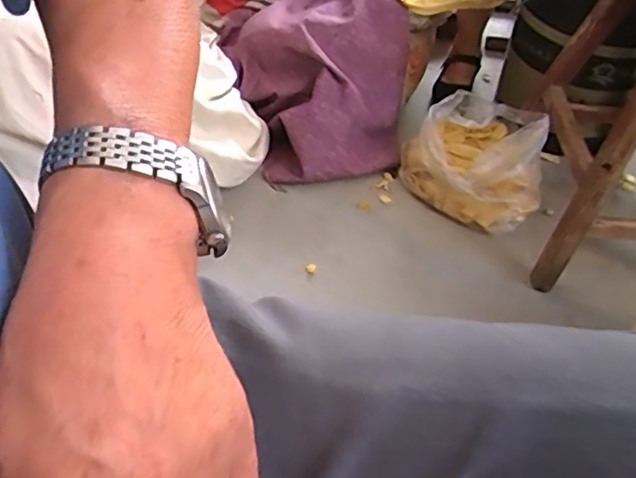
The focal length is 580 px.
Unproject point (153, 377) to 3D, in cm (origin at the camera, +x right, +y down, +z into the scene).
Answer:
(-5.4, 4.5, 18.9)

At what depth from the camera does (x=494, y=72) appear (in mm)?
1418

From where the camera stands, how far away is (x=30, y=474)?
17.3cm

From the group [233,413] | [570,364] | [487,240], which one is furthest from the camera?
[487,240]

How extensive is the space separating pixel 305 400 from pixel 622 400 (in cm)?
14.4

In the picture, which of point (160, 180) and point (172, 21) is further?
point (172, 21)

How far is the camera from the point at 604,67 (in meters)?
1.059

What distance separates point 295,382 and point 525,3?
1003mm

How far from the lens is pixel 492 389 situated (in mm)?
269

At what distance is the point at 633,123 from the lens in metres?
0.791

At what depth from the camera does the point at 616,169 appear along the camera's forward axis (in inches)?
32.24

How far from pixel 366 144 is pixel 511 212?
28.9 cm

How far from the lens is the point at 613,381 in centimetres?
26.6

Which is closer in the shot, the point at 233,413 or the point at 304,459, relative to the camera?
the point at 233,413

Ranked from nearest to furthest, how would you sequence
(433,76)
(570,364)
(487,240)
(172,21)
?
1. (172,21)
2. (570,364)
3. (487,240)
4. (433,76)

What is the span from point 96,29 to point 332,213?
81.8 cm

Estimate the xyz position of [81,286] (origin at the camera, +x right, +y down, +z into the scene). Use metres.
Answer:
(-0.076, 0.015, 0.186)

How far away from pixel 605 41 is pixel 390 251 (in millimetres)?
533

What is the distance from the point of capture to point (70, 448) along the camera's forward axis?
6.78 inches

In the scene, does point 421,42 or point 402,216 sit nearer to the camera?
point 402,216

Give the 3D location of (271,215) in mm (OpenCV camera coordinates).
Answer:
(-85, -44, 1066)

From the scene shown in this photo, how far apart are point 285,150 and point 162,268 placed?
886 millimetres

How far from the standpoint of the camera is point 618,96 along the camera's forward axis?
1.132 m
